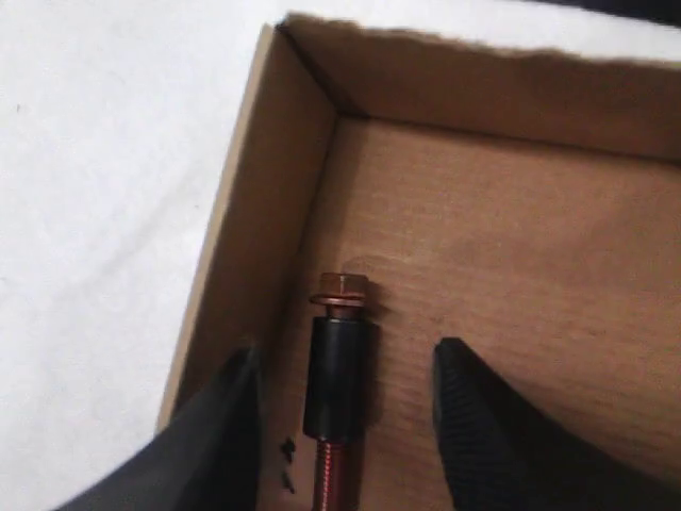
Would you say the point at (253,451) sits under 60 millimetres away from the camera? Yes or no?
no
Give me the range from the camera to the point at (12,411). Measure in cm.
Maybe 22.1 centimetres.
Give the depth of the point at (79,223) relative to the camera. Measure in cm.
Roughly 22.3 centimetres from the viewpoint.
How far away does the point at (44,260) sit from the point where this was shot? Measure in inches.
It's roughly 8.9 inches from the lens.
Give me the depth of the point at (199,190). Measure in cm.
Approximately 21.1 centimetres.
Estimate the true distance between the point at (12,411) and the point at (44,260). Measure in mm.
64 millimetres or so.
